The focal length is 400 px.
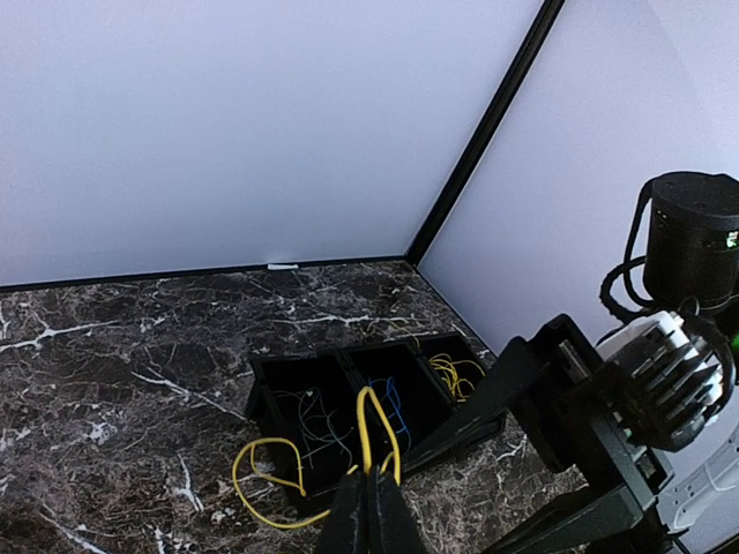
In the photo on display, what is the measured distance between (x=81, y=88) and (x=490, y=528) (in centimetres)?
76.3

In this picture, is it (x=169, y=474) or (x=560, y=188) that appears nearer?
(x=169, y=474)

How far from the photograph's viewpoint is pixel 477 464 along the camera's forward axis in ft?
1.74

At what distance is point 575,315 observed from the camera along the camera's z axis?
709 mm

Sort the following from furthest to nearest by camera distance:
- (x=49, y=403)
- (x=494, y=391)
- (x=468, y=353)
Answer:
(x=468, y=353) > (x=49, y=403) > (x=494, y=391)

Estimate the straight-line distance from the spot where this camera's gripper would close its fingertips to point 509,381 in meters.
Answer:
0.10

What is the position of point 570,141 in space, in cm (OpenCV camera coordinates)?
(42.0, -27.3, 68.1)

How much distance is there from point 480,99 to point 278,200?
1.563 ft

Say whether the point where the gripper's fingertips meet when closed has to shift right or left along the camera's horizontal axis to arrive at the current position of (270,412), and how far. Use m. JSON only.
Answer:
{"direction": "left", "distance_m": 0.095}

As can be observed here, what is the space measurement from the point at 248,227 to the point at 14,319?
408 millimetres

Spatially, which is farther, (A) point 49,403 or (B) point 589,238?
(B) point 589,238

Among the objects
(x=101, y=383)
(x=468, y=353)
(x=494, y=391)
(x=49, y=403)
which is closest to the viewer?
(x=494, y=391)

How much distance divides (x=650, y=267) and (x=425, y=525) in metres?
0.41

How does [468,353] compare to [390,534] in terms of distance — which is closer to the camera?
[390,534]

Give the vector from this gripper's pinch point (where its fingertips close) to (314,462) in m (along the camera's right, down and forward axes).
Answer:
(-0.057, 0.166, 0.346)

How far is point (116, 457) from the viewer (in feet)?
1.11

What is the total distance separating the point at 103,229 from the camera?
1.610ft

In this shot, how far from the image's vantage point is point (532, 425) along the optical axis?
19.1 centimetres

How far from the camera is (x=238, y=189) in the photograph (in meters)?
0.59

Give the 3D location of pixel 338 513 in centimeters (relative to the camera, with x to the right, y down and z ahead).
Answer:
(-0.4, 4.9, 7.2)

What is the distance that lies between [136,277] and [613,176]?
33.40 inches

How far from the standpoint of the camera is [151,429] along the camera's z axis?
1.259ft

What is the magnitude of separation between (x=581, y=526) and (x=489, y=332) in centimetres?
77.1

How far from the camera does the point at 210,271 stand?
0.63m

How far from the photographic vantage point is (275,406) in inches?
15.47

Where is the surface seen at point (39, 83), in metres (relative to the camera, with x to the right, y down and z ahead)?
(-0.368, -0.224, 0.313)

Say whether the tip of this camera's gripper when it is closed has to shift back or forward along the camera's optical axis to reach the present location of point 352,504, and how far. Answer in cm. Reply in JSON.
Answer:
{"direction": "back", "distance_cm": 1.7}
